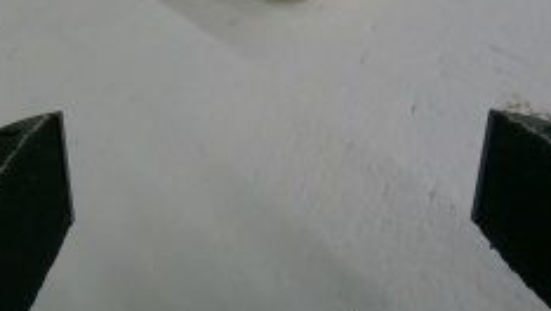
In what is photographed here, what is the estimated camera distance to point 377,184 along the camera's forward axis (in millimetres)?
162

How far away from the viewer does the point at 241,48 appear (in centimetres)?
19.9

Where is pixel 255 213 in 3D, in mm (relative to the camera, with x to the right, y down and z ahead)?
(-6, 17, 157)

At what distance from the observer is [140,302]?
0.142 m

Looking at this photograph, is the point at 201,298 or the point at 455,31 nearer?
the point at 201,298

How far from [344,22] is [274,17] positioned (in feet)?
0.093

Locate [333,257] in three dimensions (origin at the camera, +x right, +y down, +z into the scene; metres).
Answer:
(0.016, 0.029, 0.149)

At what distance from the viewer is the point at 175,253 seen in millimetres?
150

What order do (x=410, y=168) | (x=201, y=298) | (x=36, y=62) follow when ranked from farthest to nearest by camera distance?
(x=36, y=62), (x=410, y=168), (x=201, y=298)

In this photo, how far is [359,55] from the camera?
0.639 ft

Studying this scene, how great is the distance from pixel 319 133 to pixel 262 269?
0.051 meters

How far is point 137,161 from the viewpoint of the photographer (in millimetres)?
169

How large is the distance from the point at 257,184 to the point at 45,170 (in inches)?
3.25

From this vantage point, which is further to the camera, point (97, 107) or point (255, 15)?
point (255, 15)

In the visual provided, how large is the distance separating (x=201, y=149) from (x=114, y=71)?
5.4cm

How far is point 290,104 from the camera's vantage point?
18.2 cm

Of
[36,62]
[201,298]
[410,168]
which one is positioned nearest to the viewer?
[201,298]

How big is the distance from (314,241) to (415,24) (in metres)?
0.101

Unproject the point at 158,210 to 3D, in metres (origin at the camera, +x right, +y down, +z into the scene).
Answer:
(-0.037, 0.017, 0.158)

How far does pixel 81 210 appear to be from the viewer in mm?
158

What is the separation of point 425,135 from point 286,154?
0.149 ft

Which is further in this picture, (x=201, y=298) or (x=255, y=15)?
(x=255, y=15)

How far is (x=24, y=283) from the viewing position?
0.079 m
